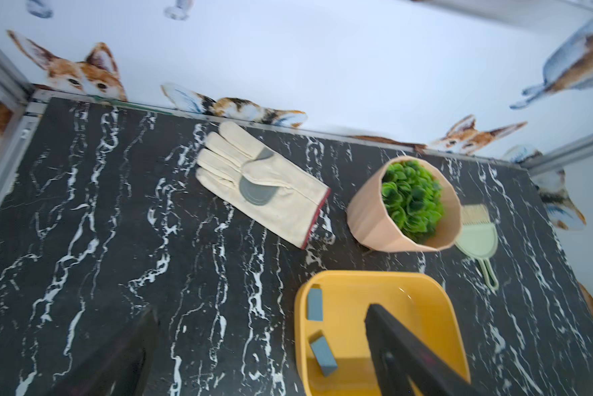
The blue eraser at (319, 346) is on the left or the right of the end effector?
right
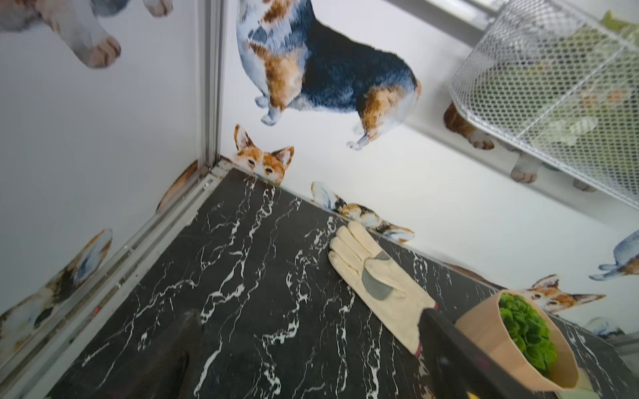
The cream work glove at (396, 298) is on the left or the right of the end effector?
right
